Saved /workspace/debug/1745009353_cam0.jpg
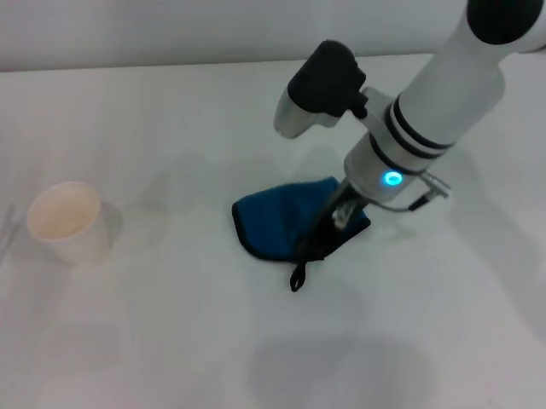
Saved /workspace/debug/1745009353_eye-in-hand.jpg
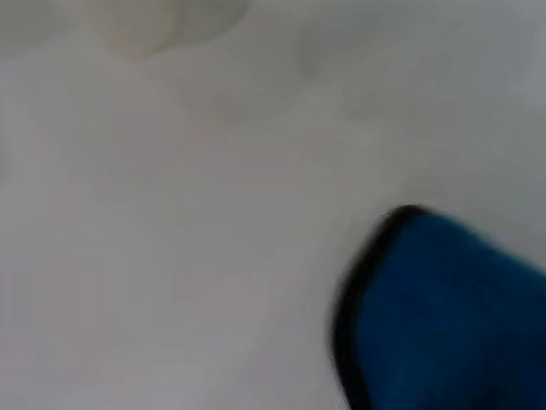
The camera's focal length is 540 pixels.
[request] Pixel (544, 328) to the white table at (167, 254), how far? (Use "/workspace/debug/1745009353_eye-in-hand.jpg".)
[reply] 14.7 cm
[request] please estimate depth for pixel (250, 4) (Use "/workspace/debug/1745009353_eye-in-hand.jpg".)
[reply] 27.6 cm
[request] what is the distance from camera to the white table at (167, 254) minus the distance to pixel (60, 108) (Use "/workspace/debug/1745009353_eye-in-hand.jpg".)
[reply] -3.5 cm
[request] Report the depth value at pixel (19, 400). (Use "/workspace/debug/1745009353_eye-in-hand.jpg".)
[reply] 21.7 cm
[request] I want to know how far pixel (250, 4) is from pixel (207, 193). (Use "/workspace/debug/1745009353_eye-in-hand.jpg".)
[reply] 10.5 cm
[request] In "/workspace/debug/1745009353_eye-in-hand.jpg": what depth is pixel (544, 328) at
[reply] 19.4 cm
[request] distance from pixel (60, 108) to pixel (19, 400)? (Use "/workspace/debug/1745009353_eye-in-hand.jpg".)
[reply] 13.2 cm
